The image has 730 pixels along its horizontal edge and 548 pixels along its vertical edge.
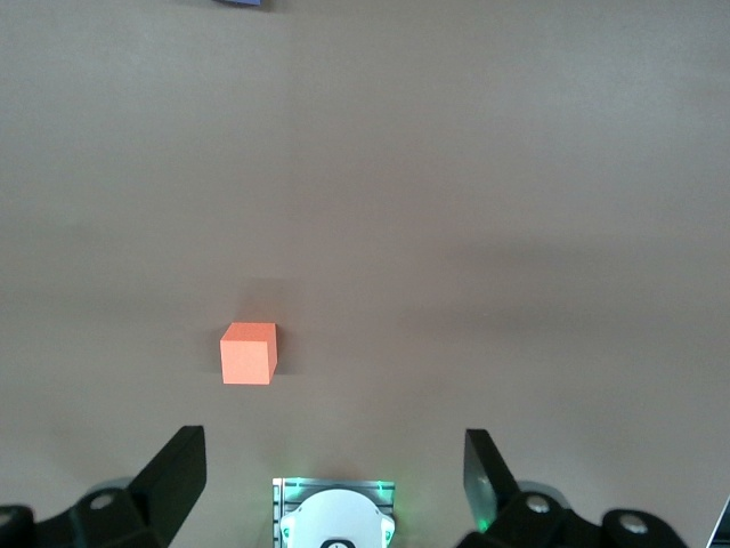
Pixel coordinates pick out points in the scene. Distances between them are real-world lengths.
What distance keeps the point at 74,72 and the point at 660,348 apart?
859 mm

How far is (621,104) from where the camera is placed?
53.7cm

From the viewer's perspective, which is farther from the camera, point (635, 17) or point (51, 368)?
point (51, 368)

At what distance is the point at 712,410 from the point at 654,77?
1.691 feet

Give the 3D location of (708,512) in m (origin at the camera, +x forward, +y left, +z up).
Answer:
(0.751, -0.583, -0.404)

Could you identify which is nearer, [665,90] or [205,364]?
[665,90]

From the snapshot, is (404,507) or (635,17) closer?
(635,17)

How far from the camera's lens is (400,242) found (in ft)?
1.921

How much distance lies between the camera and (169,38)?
500 mm

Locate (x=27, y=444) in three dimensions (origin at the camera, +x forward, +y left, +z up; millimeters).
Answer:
(669, 520, -258)

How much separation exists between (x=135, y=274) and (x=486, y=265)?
473 millimetres

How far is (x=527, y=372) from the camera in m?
0.654

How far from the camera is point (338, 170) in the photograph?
55.3 cm

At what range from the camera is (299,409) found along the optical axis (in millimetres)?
663

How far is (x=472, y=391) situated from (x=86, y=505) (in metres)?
0.613

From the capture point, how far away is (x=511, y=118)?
1.768 ft

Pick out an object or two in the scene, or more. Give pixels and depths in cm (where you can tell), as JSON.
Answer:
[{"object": "orange block", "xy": [248, 353], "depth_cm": 56.6}, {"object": "purple block", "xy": [240, 1]}]

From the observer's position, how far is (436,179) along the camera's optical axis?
0.560 m
